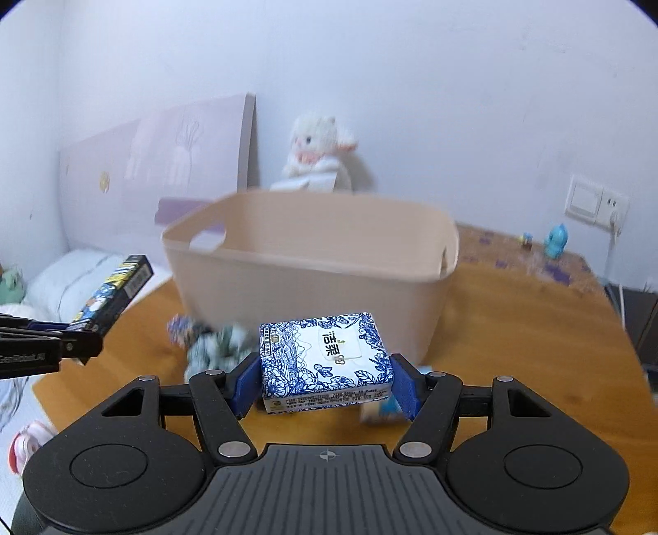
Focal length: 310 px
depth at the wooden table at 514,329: 0.34 m
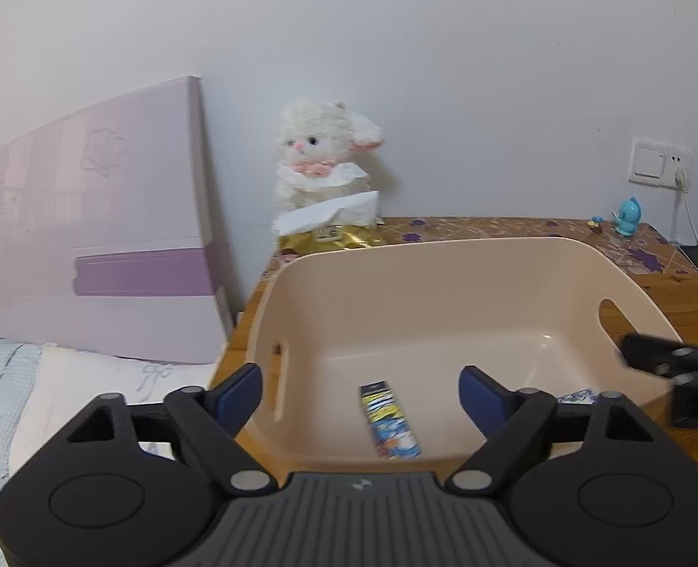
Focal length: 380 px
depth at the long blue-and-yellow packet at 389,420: 0.29 m
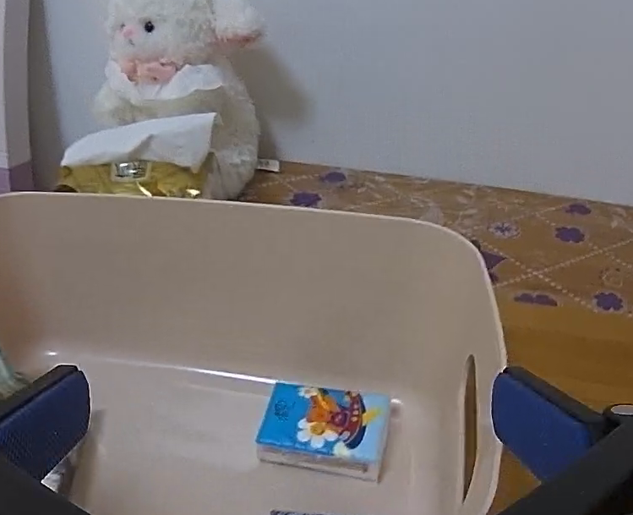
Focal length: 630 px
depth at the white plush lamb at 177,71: 0.54 m
